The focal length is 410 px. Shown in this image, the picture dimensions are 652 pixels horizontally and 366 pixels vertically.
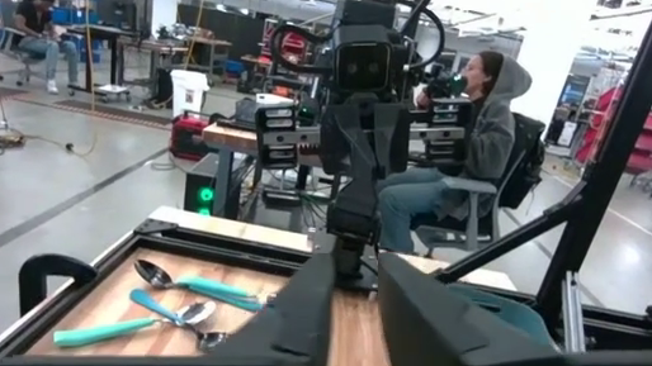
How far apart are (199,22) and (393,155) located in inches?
206.68

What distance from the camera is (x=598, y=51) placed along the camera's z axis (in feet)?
16.53

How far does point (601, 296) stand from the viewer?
2.66 metres

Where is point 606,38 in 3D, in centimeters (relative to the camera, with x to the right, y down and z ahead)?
(334.8, -172.0, 497.7)

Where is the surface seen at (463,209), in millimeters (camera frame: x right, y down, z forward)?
(561, 110, 1683)

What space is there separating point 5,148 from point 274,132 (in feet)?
13.23

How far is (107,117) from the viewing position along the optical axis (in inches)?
193.36

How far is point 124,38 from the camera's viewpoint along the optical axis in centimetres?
486.3

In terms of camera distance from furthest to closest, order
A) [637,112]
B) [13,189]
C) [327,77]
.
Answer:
[13,189] → [637,112] → [327,77]

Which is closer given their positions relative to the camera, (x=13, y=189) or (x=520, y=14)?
(x=13, y=189)

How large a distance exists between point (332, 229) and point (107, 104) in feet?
17.68

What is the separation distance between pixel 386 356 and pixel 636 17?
5.96 meters

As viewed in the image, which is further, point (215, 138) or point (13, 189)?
point (13, 189)

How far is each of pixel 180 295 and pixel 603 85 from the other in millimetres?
5934

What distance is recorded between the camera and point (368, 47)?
1.131 feet

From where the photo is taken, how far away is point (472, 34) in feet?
16.19

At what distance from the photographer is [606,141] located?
0.62 m

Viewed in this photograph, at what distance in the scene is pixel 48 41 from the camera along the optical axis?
4637 mm

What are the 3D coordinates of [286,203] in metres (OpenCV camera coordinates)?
(-0.279, 0.143, 2.852)

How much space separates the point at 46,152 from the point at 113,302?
3.65 metres

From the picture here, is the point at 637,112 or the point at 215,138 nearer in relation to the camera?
the point at 637,112

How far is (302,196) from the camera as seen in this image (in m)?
2.90

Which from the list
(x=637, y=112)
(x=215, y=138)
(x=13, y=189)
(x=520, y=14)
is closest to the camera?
(x=637, y=112)
